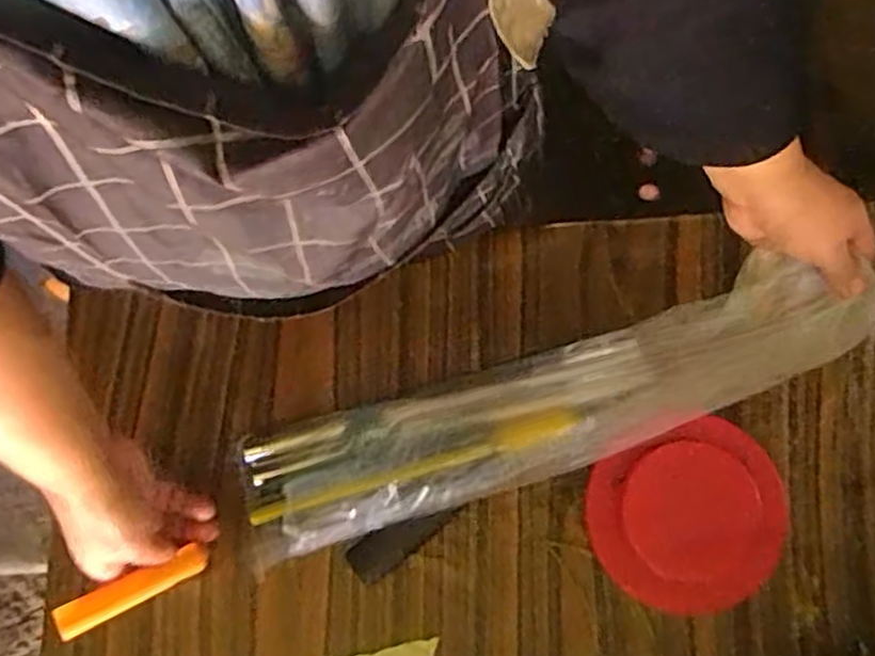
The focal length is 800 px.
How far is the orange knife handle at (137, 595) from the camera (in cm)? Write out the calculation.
Edge pixels: (54, 629), (209, 551)
Actual size ≈ 11.3 cm
Size in the image = √((209 - 54)² + (629 - 551)²) = 174 px
Distance = focal length · actual size / size in the image = 800 · 11.3 / 174 = 52.0 cm
